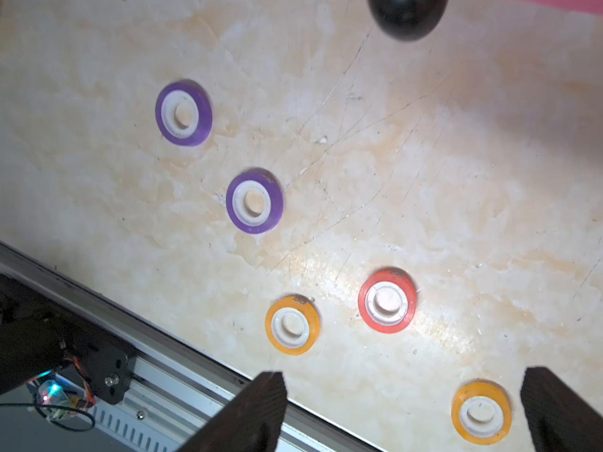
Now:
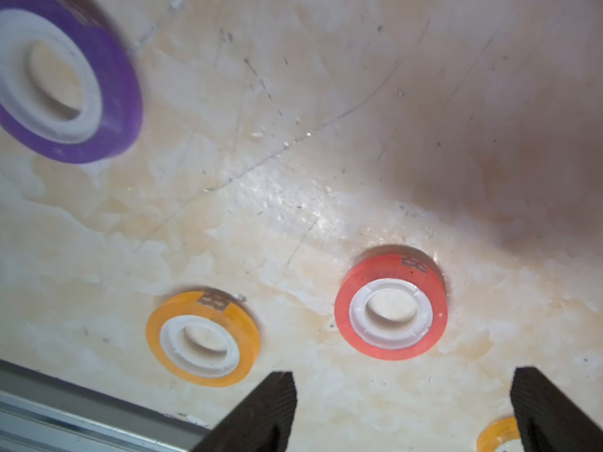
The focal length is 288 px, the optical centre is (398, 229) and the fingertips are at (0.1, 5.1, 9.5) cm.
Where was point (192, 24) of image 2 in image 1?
[305, 179]
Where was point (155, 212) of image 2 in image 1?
[279, 255]
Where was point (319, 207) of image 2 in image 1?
[351, 248]
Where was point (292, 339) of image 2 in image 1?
[336, 324]
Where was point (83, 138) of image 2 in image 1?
[259, 223]
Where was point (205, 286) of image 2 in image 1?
[296, 293]
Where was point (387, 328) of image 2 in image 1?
[386, 315]
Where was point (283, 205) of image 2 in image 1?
[335, 248]
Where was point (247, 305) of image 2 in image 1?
[315, 303]
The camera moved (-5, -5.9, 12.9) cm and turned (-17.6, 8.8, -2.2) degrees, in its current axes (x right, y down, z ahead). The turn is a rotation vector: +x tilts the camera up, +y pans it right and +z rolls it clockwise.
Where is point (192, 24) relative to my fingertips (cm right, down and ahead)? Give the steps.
Match in image 1: (305, 179)
Lens distortion: small
Corrected for the turn = (305, 179) rotated by (17.6, -8.8, 2.2) degrees = (243, 66)
Disparity in x = 243 - 192 = 51 px
Pixels from centre = 243 - 398 = -155 px
Depth = (focal length * move right - pixels from centre * move ahead) / disparity = (288 * (-5) - (-155) * 12.9) / 51 = (-1440 - (-1999.5)) / 51 = 559.5 / 51 = 11.0 cm
Right of the camera ≈ -7.9 cm
Down from the camera ≈ -7.3 cm
Offset = (right, down, depth) - fingertips = (-7.9, -7.3, 11.0) - (0.1, 5.1, 9.5) = (-8.0, -12.4, 1.5) cm
If I closed now, would that point be between the fingertips? no
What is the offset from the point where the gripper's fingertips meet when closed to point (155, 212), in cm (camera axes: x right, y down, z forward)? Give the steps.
Match in image 1: (279, 255)
Lens distortion: small
Corrected for the turn = (279, 255) rotated by (17.6, -8.8, 2.2) degrees = (220, 158)
Disparity in x = 220 - 155 = 65 px
Pixels from centre = 220 - 398 = -178 px
Depth = (focal length * move right - pixels from centre * move ahead) / disparity = (288 * (-5) - (-178) * 12.9) / 65 = (-1440 - (-2296.2)) / 65 = 856.2 / 65 = 13.2 cm
Right of the camera = (x - centre x) * depth / focal length = (155 - 398) * 13.2 / 288 = -11.1 cm
Down from the camera = (y - centre y) * depth / focal length = (212 - 229) * 13.2 / 288 = -0.8 cm
Offset = (right, down, depth) - fingertips = (-11.1, -0.8, 13.2) - (0.1, 5.1, 9.5) = (-11.2, -5.9, 3.7) cm
If I closed now, would that point be between the fingertips? no
